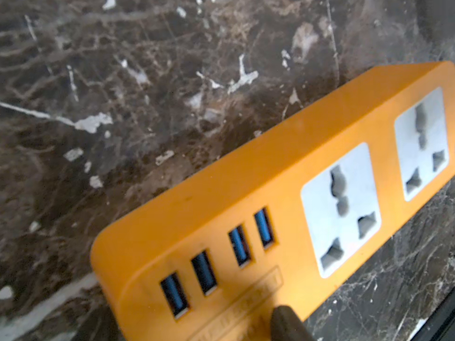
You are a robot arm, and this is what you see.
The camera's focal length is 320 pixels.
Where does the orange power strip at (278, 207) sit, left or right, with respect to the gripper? right
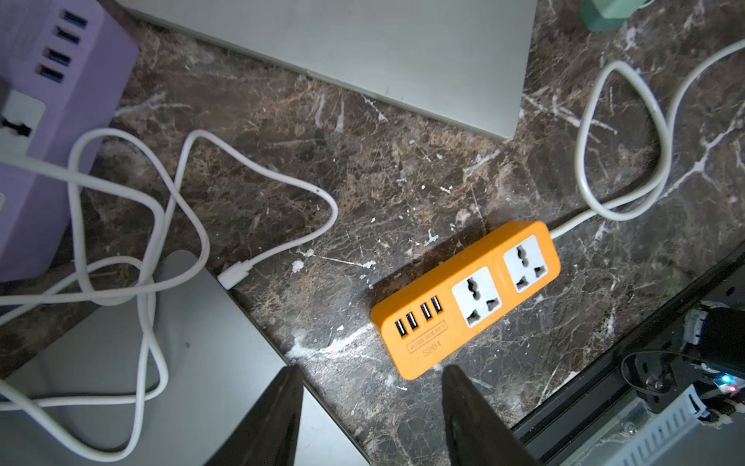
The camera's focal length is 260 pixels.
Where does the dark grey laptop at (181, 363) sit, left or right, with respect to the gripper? left
